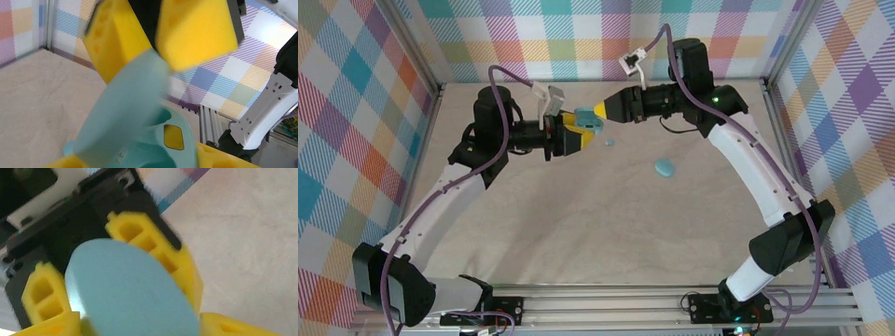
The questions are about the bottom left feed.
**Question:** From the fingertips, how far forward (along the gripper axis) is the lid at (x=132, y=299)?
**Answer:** about 0.010 metres

